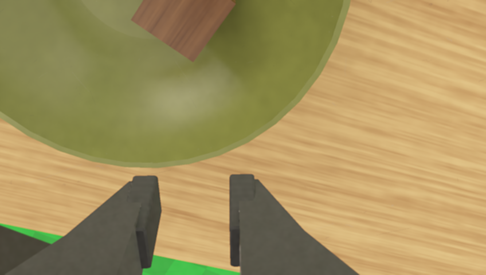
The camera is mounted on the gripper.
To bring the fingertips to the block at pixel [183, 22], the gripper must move 0.011 m to the left, 0.012 m up and 0.107 m forward.
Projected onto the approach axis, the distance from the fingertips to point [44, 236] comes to 0.137 m.
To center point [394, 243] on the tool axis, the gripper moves 0.121 m to the right and 0.154 m down.
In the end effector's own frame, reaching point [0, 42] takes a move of 0.097 m to the left, 0.000 m up and 0.116 m forward.
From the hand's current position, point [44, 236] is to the left.
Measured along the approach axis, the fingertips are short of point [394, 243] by 0.140 m.
